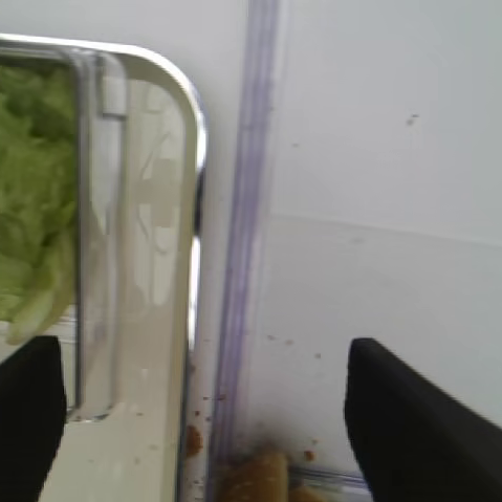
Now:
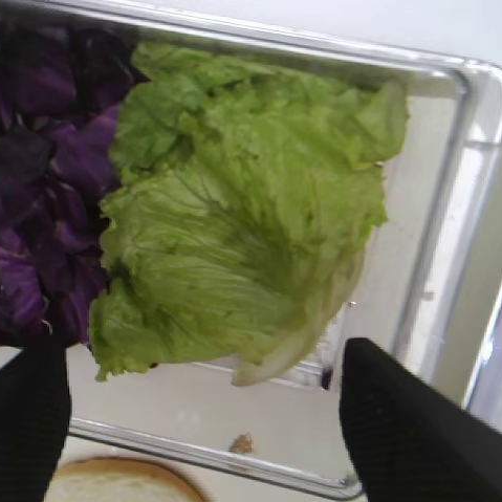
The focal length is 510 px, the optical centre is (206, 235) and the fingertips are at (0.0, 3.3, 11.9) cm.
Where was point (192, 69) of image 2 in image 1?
out of view
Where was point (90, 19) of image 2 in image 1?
out of view
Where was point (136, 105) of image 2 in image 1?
out of view
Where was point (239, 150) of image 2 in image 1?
out of view
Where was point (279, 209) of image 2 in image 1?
out of view
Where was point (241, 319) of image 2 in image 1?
out of view
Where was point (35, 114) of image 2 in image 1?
out of view
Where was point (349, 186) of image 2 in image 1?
[42, 159]
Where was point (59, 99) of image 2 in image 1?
out of view
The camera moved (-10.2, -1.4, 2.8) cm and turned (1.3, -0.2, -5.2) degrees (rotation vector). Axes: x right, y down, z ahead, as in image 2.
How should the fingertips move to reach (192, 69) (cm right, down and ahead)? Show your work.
Same point in image 1: out of view, so can't triangulate
Estimated depth ≈ 16.8 cm
Right of the camera = (x - centre x) * depth / focal length = (192 - 206) * 16.8 / 510 = -0.5 cm
Down from the camera = (y - centre y) * depth / focal length = (69 - 235) * 16.8 / 510 = -5.5 cm
From the fingertips = (right, down, depth) - fingertips = (-0.5, -5.5, 16.8) - (0.0, 3.3, 11.9) = (-0.5, -8.8, 4.9) cm
Between the fingers? no
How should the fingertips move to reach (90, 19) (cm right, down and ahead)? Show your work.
Same point in image 1: out of view, so can't triangulate
Estimated depth ≈ 16.4 cm
Right of the camera = (x - centre x) * depth / focal length = (90 - 206) * 16.4 / 510 = -3.7 cm
Down from the camera = (y - centre y) * depth / focal length = (19 - 235) * 16.4 / 510 = -6.9 cm
From the fingertips = (right, down, depth) - fingertips = (-3.7, -6.9, 16.4) - (0.0, 3.3, 11.9) = (-3.7, -10.2, 4.5) cm
Between the fingers? no
